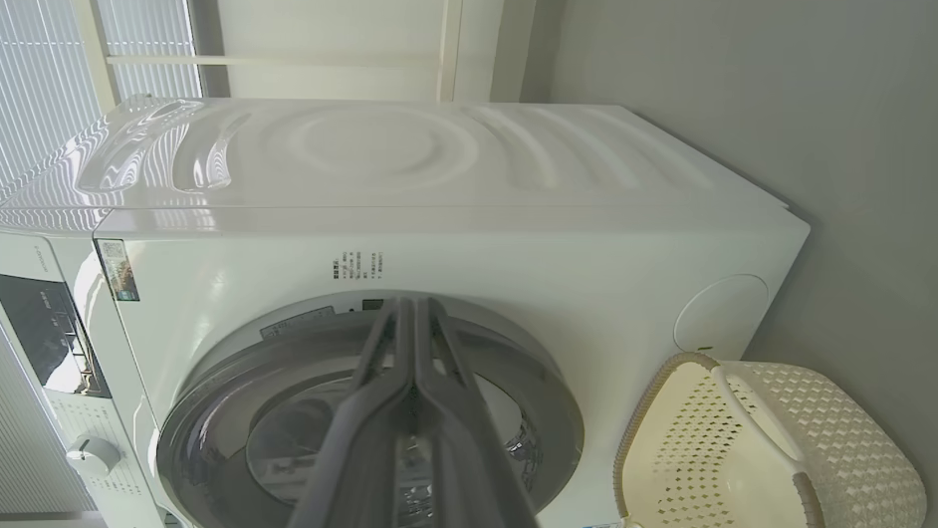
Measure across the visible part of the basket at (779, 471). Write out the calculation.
True size ≈ 29.6 cm
Edges: (614, 471), (915, 471)
Size in pixels = 915 - 614 = 301 px
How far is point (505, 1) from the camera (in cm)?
119.3
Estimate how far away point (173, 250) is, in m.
0.434
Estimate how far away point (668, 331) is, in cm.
51.4
